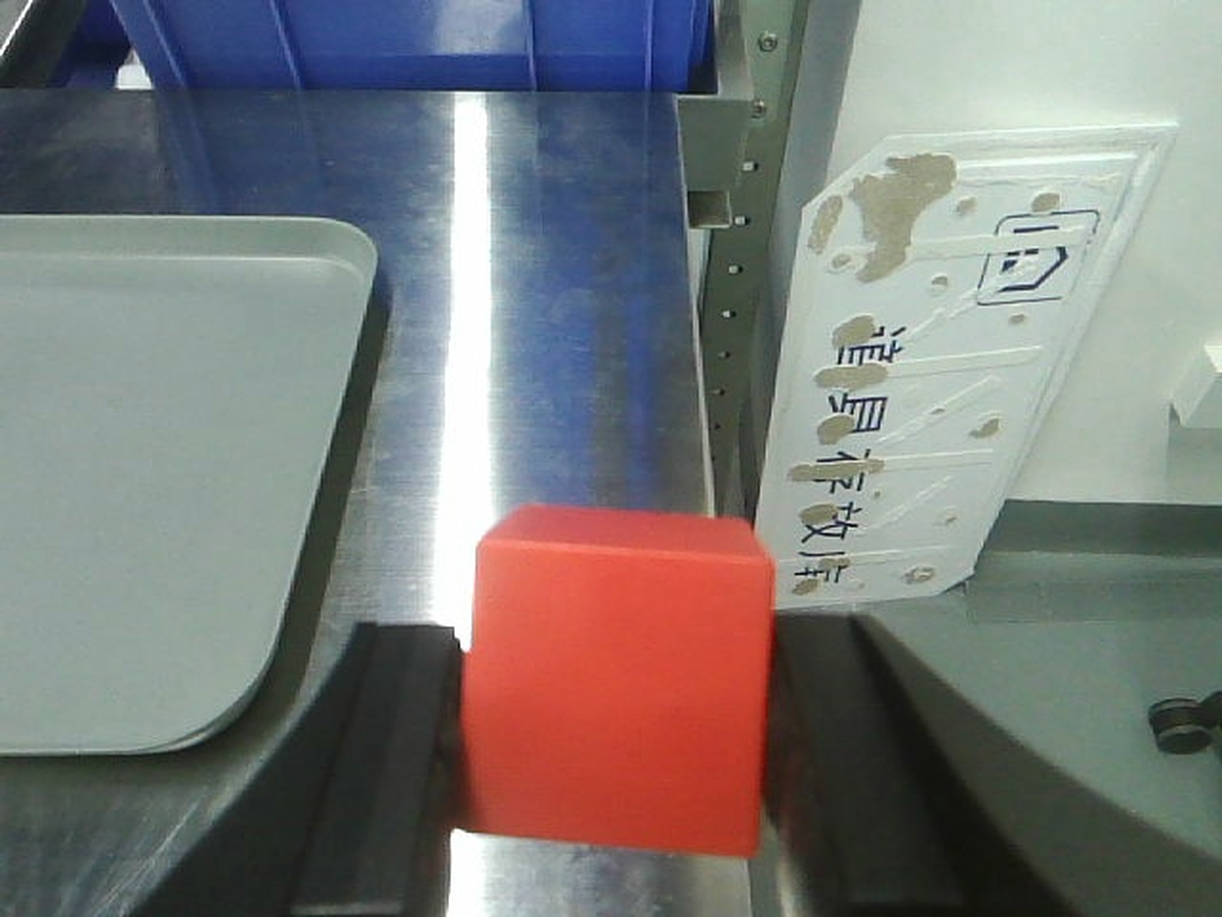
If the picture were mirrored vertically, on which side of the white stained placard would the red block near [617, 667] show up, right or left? left
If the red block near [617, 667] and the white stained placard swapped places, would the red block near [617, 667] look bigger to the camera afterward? no
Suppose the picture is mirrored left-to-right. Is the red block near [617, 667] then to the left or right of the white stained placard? right
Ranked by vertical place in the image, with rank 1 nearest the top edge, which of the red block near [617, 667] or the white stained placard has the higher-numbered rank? the red block
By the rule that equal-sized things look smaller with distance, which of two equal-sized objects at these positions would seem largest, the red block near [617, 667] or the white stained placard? the red block
